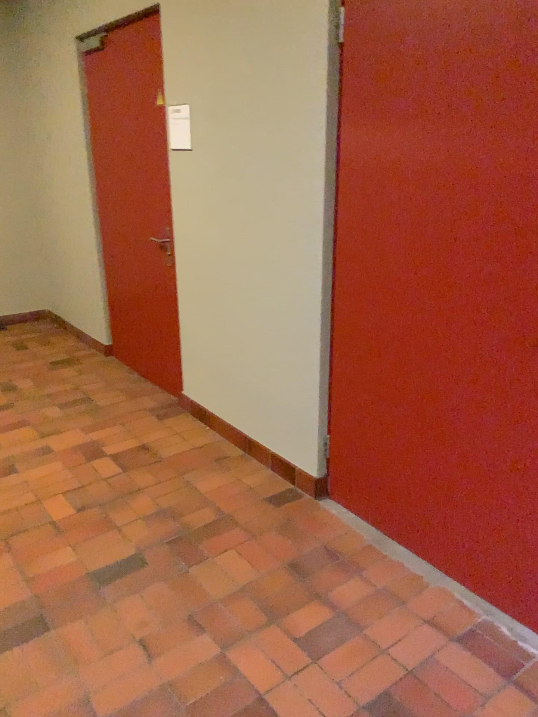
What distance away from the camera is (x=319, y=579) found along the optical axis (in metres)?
2.18

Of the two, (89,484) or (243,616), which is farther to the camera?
(89,484)

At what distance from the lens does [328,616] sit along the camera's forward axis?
2006mm

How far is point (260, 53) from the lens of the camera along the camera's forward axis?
96.9 inches

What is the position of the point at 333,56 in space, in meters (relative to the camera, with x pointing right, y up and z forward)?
(0.23, 1.06, 2.13)

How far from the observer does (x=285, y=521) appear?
2.53 metres

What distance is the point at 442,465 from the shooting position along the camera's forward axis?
2.12 meters

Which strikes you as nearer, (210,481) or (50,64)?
(210,481)

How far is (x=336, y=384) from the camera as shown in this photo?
8.19 feet

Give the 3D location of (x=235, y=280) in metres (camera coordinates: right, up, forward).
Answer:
(-0.16, 0.35, 2.95)

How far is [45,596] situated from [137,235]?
2.38 m

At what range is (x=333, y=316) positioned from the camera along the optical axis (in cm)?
243

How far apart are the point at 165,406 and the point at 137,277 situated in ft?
2.97

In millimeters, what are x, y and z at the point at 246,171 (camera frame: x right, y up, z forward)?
(-96, 815, 2697)

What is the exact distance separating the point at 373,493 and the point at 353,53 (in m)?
1.67

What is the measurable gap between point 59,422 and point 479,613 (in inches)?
96.1

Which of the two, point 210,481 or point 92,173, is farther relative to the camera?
point 92,173

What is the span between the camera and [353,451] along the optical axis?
8.23 feet

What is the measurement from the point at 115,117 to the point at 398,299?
101 inches

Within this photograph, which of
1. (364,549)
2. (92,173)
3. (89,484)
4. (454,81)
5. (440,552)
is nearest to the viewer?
(454,81)

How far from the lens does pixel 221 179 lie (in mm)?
2875

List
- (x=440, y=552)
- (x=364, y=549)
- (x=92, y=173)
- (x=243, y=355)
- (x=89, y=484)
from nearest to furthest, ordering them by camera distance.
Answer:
1. (x=440, y=552)
2. (x=364, y=549)
3. (x=89, y=484)
4. (x=243, y=355)
5. (x=92, y=173)

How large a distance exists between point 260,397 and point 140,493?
73 cm
